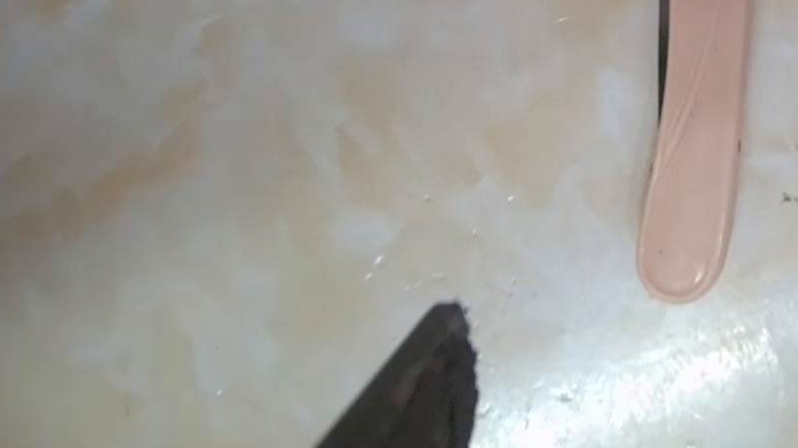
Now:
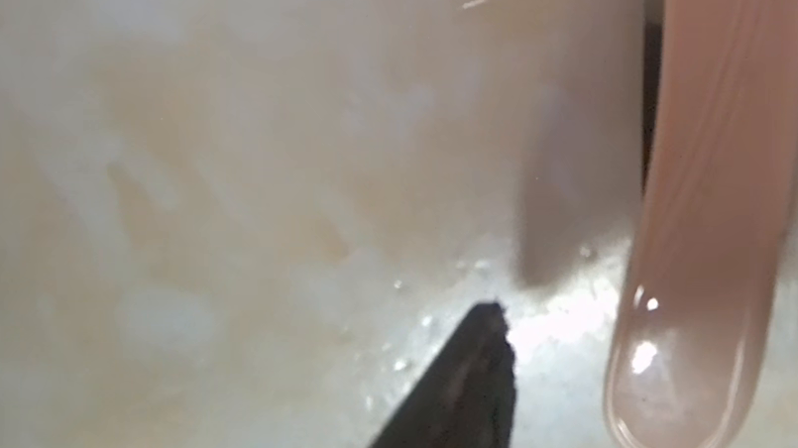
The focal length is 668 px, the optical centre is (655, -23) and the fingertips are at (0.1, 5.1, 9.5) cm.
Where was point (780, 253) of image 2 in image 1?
[741, 163]
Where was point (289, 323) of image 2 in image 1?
[439, 230]
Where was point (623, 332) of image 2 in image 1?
[648, 218]
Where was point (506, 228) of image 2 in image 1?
[577, 157]
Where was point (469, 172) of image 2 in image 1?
[557, 121]
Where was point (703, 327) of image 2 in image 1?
[697, 208]
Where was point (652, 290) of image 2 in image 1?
[665, 187]
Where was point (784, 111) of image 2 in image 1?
[737, 72]
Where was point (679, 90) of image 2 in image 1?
[678, 64]
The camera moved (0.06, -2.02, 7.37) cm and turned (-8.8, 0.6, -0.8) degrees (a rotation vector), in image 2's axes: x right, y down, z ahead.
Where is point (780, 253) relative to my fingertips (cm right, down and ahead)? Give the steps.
Same point in image 1: (741, 163)
Lens distortion: small
With the camera's turn undone = (741, 163) rotated by (8.8, -0.6, 0.8) degrees = (730, 57)
Shift in y = 57 - 253 = -196 px
Pixels from centre = 57 - (-23) = 80 px
Depth = (focal length * move down - pixels from centre * move ahead) / shift = (668 * (-2.02) - 80 * 7.37) / (-196) = (-1349.36 - 589.6) / (-196) = -1938.96 / (-196) = 9.9 cm
Right of the camera ~ 1.9 cm
Down from the camera ~ 3.8 cm
Offset = (right, down, depth) - fingertips = (1.9, 3.8, 9.9) - (0.1, 5.1, 9.5) = (1.8, -1.3, 0.4) cm
Between the fingers? maybe
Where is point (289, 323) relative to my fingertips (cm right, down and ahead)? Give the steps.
Same point in image 1: (439, 230)
Lens distortion: small
With the camera's turn undone = (439, 230) rotated by (8.8, -0.6, 0.8) degrees = (438, 116)
Shift in y = 116 - 323 = -207 px
Pixels from centre = 116 - (-23) = 139 px
Depth = (focal length * move down - pixels from centre * move ahead) / shift = (668 * (-2.02) - 139 * 7.37) / (-207) = (-1349.36 - 1024.43) / (-207) = -2373.79 / (-207) = 11.5 cm
Right of the camera ~ -6.4 cm
Down from the camera ~ 5.5 cm
Offset = (right, down, depth) - fingertips = (-6.4, 5.5, 11.5) - (0.1, 5.1, 9.5) = (-6.5, 0.4, 2.0) cm
Between the fingers? no
